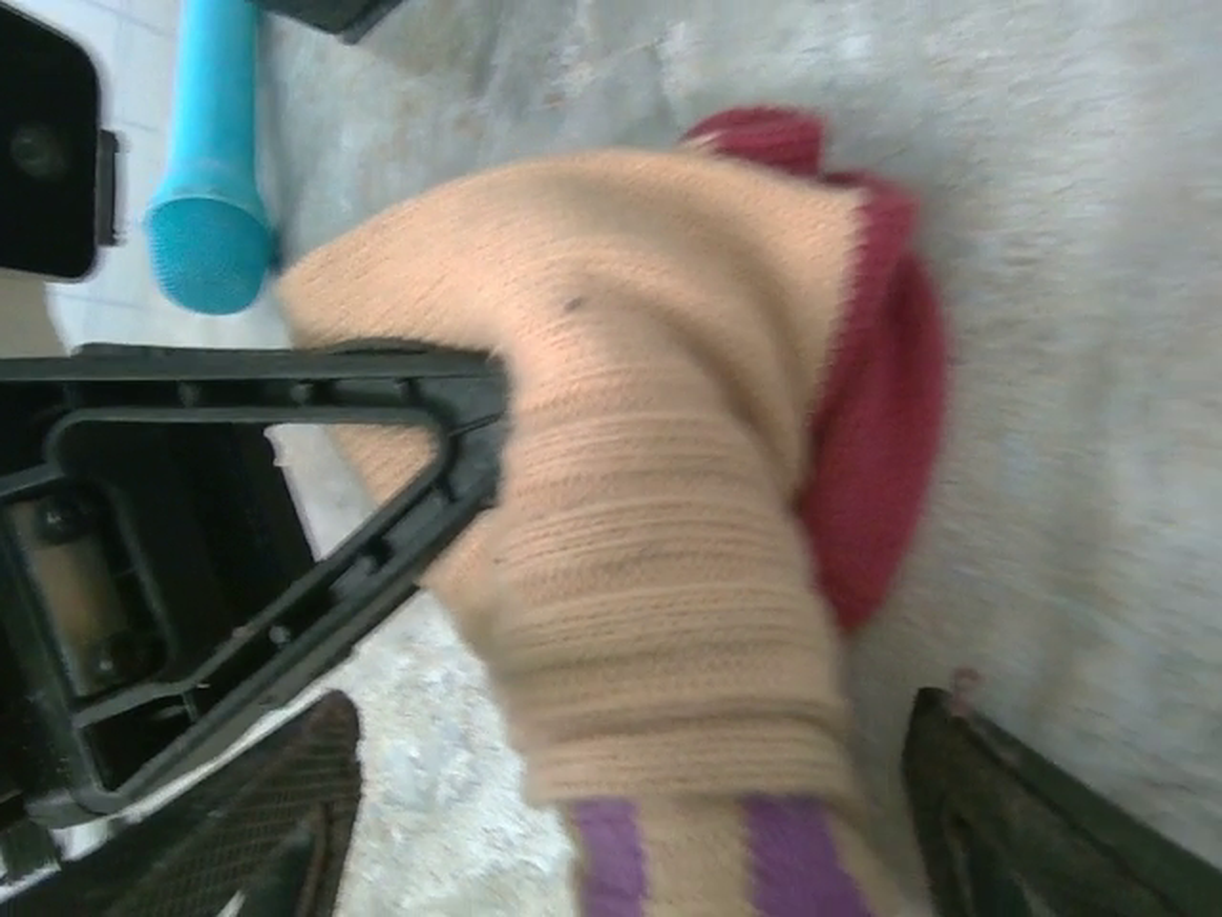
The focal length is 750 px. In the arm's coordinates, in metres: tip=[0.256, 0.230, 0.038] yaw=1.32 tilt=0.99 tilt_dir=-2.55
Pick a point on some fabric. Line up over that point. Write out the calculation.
Fabric: pixel (663, 297)
Where the gripper would land: (782, 703)
Offset right in the picture ≈ 0.017 m, ignoring height (the point only appears left of the landing spot because of the viewpoint)
Offset up in the picture ≈ 0.050 m
Picture right, in the arm's axes = (cos(yaw), sin(yaw)) = (cos(1.32), sin(1.32)) = (0.248, 0.969)
Picture up, in the arm's axes = (-sin(yaw), cos(yaw)) = (-0.969, 0.248)
Move = offset right · picture right + offset up · picture up = 0.017 · (0.248, 0.969) + 0.050 · (-0.969, 0.248) = (-0.044, 0.029) m
Goal = tip + move = (0.256, 0.230) + (-0.044, 0.029) = (0.212, 0.259) m
Distance to move = √((-0.044)² + 0.029²) = 0.053 m
Already lined up (within 0.02 m)? 0.053 ≥ 0.02, so no
